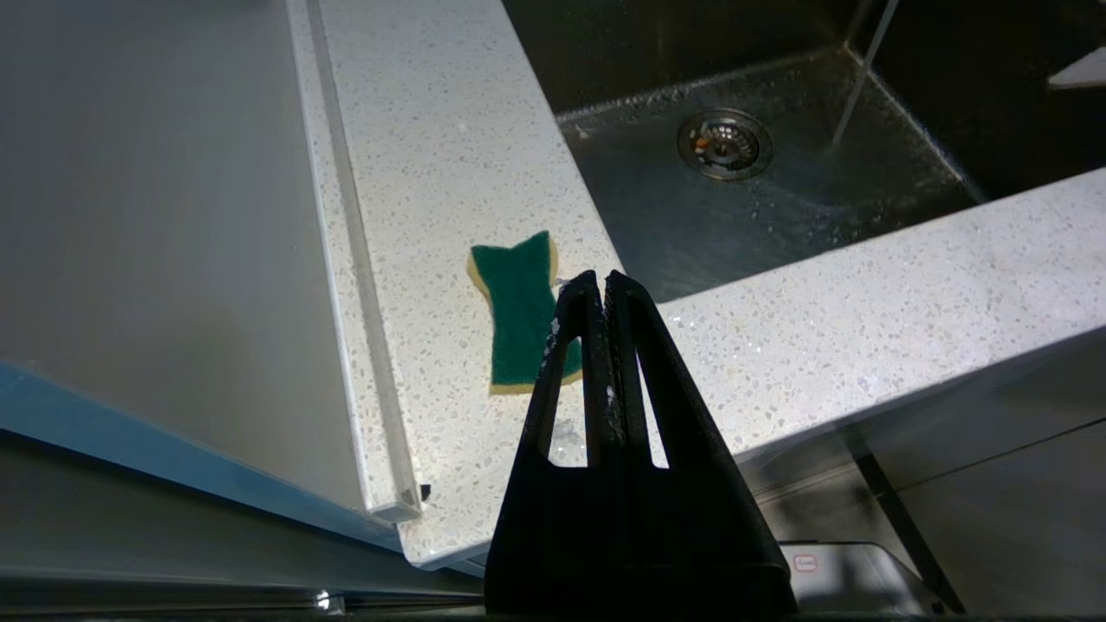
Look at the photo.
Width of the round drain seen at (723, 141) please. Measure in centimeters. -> approx. 11.7 centimetres
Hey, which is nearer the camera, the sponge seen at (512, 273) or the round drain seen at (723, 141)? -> the sponge
